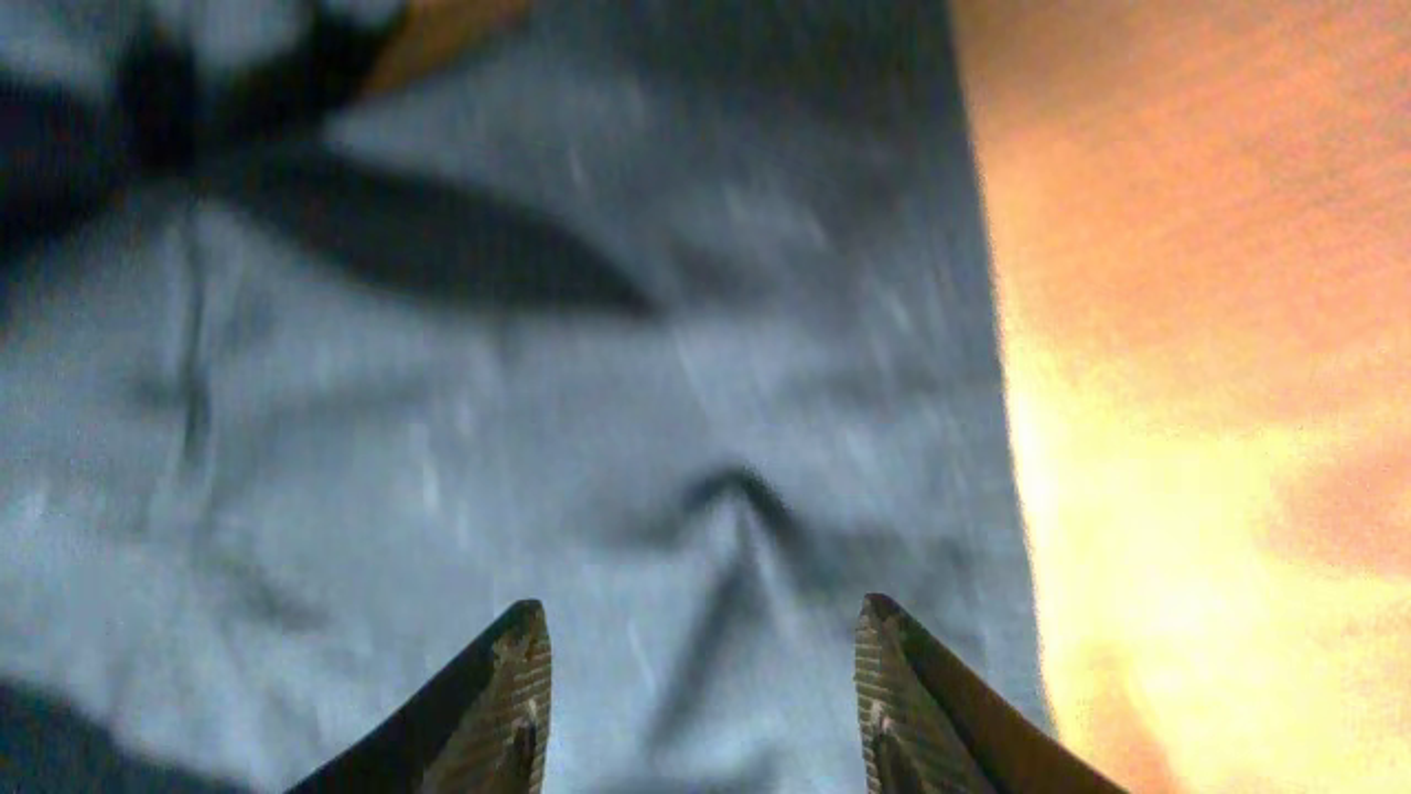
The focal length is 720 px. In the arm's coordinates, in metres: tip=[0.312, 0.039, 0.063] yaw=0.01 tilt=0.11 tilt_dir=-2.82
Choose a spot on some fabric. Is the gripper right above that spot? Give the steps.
Fabric: pixel (501, 338)
Where the gripper would land: (737, 389)
Error right in the image ≈ -0.056 m
Error up in the image ≈ 0.010 m
Image right, in the arm's axes = (cos(yaw), sin(yaw)) = (cos(0.01), sin(0.01)) = (1.000, 0.010)
Image up, in the arm's axes = (-sin(yaw), cos(yaw)) = (-0.010, 1.000)
Move = error right × image right + error up × image up = -0.056 × (1.000, 0.010) + 0.010 × (-0.010, 1.000) = (-0.056, 0.009) m
Target = tip + move = (0.312, 0.039) + (-0.056, 0.009) = (0.256, 0.048) m
Length of the move = √((-0.056)² + 0.009²) = 0.057 m
Lined up (within 0.02 m)? 0.057 ≥ 0.02, so no
